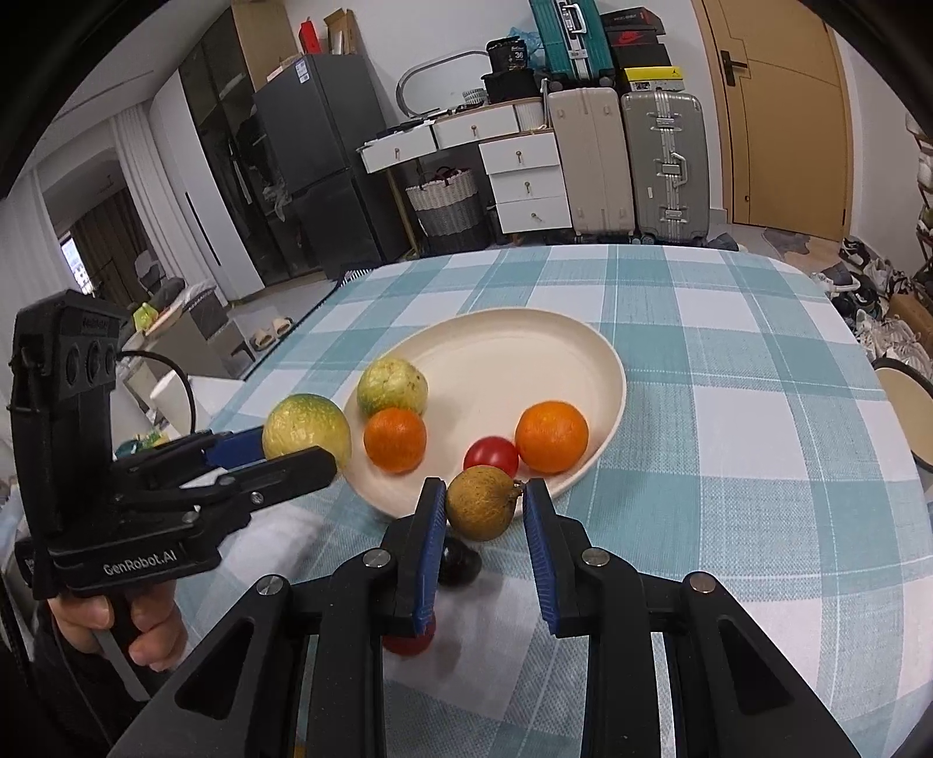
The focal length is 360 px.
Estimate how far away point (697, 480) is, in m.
0.170
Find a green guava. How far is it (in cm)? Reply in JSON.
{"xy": [392, 385], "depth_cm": 22.5}
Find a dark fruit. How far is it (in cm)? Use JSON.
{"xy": [459, 562], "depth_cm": 15.4}
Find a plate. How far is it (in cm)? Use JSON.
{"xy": [524, 350], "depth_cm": 27.8}
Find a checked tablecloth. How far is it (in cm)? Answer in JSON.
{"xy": [729, 466], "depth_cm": 16.9}
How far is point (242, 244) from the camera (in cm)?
211.4
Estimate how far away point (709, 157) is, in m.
1.270
